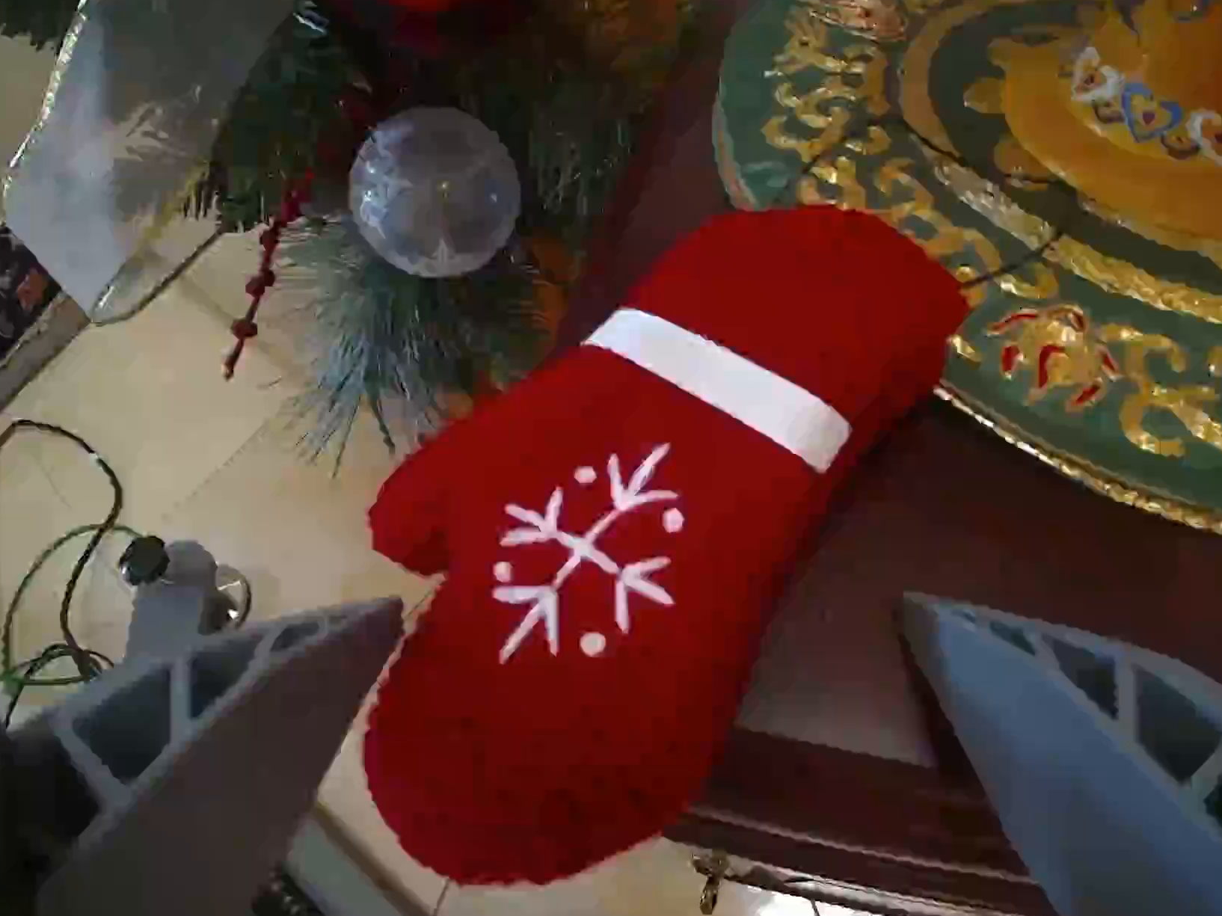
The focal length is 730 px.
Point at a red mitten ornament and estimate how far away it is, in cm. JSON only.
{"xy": [614, 523], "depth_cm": 11.2}
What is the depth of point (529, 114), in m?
0.298
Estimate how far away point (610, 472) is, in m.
0.118
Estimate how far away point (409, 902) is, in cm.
67.2
